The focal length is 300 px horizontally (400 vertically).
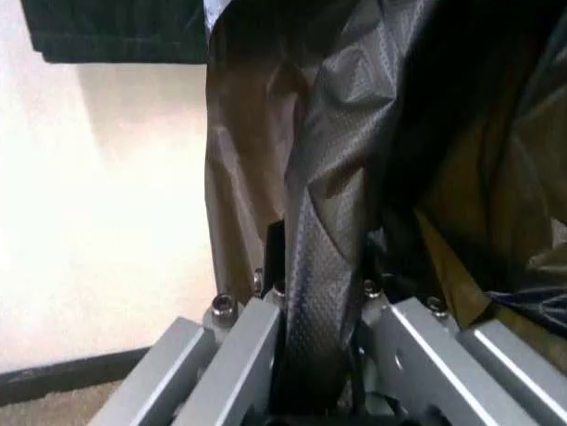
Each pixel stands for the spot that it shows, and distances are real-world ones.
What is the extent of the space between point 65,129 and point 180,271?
0.622 ft

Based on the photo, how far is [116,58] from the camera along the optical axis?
0.722 ft

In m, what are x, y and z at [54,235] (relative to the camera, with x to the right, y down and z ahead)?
(-0.257, 0.019, 0.331)

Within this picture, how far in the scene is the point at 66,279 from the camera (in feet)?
1.194

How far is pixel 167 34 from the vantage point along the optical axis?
0.224m

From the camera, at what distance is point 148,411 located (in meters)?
0.061

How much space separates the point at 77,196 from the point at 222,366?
0.322m

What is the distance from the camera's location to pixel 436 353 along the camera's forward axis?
7.0cm

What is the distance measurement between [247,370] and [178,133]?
276 millimetres

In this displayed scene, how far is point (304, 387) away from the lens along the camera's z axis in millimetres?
88

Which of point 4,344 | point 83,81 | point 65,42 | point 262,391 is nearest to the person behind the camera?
point 262,391

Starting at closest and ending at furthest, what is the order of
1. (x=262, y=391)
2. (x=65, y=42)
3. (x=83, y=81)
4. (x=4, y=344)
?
(x=262, y=391) → (x=65, y=42) → (x=83, y=81) → (x=4, y=344)

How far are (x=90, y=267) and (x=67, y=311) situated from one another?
2.82 inches

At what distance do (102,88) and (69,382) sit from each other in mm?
373

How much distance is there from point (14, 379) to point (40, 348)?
60mm

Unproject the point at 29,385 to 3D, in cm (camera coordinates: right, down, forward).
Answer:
(-37.4, 19.0, 43.2)

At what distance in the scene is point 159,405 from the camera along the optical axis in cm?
6.5

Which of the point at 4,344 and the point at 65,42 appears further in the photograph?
the point at 4,344

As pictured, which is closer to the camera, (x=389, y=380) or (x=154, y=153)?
(x=389, y=380)

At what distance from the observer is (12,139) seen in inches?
10.56

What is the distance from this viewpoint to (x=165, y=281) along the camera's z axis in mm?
410

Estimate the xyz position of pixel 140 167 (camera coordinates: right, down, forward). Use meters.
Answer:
(-0.153, -0.036, 0.317)

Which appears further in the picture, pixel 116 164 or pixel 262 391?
pixel 116 164
